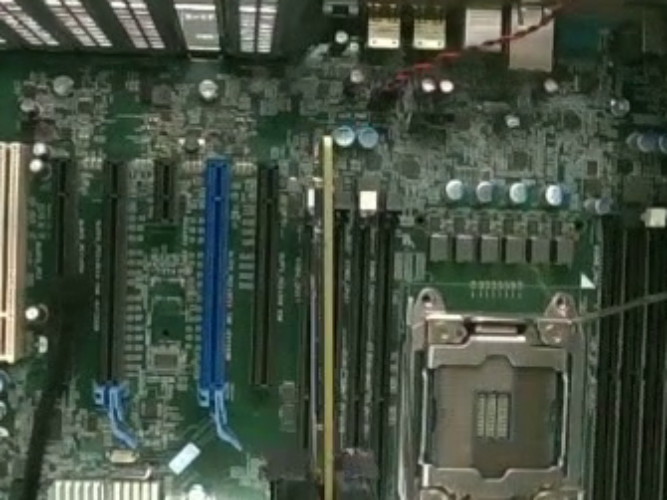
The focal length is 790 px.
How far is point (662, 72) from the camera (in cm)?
33.0
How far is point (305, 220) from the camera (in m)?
0.324
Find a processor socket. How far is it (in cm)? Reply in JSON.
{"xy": [484, 433], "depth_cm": 32.5}
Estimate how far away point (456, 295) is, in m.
0.326
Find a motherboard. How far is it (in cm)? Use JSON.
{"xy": [134, 246], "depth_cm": 32.1}
